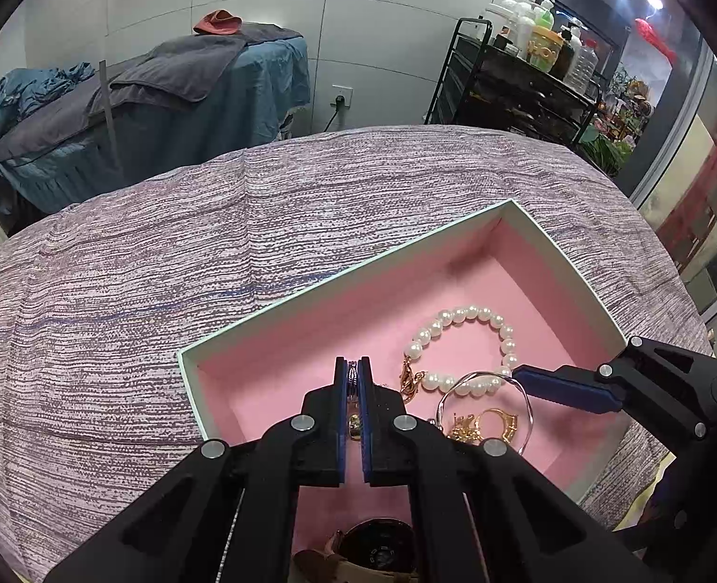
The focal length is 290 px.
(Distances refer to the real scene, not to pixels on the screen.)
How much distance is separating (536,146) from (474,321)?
30.9 centimetres

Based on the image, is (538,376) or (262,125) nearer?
(538,376)

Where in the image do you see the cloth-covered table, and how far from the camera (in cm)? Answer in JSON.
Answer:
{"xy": [162, 269], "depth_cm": 16.9}

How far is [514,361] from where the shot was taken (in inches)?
5.86

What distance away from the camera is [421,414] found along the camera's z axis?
0.14m

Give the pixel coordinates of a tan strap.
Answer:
(367, 578)

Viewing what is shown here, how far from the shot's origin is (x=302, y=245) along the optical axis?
18.5cm

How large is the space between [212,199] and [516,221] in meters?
0.23

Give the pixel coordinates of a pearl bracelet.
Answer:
(464, 316)

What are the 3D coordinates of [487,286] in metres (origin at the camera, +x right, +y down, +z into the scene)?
(0.085, -0.003, 0.180)

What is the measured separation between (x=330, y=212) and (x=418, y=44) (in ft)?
3.51

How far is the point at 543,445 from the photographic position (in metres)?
0.13

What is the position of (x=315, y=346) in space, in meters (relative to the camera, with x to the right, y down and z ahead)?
(-0.023, 0.029, 0.149)

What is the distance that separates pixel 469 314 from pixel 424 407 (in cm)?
6.1

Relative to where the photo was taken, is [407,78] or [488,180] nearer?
[488,180]

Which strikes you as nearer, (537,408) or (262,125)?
(537,408)

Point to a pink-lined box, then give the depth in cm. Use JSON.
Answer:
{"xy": [351, 274], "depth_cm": 12.3}

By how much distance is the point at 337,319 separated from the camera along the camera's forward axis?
151 millimetres

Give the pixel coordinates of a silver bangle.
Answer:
(529, 409)

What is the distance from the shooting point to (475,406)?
141 mm

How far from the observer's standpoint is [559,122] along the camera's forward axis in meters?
0.52

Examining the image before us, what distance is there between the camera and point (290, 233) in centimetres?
19.0
